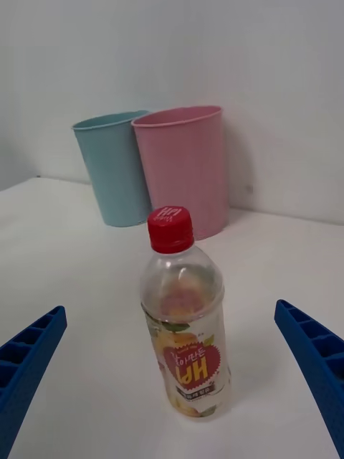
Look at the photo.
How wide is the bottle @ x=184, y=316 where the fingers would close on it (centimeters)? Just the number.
6.0
